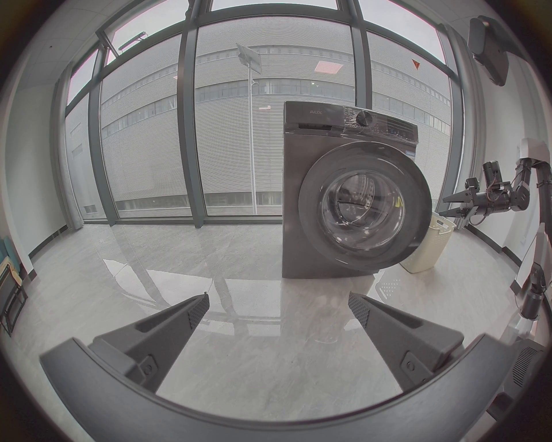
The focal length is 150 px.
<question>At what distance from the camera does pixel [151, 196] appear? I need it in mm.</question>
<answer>1359</answer>
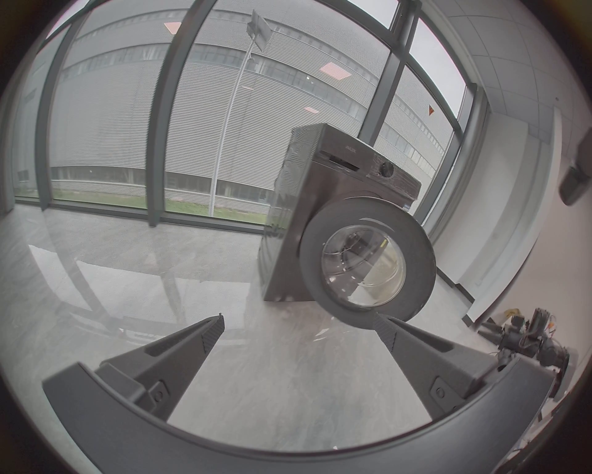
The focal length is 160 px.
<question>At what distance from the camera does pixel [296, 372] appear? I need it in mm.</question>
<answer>545</answer>
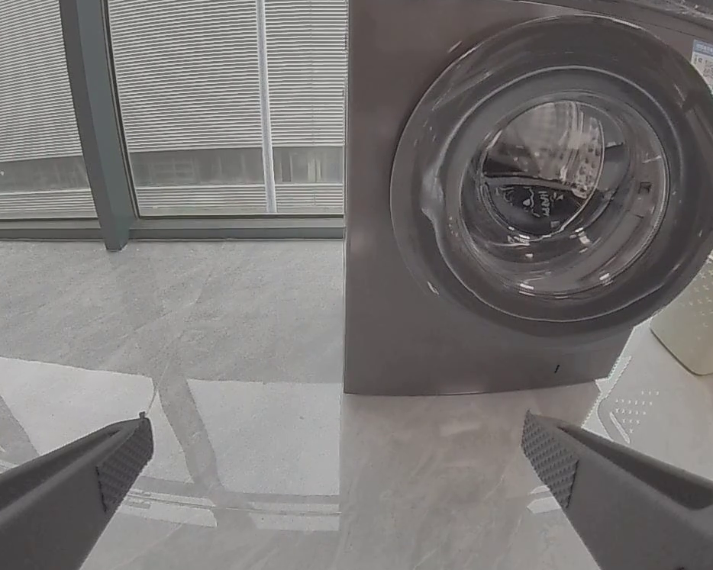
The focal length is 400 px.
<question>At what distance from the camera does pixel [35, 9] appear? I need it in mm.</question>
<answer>858</answer>
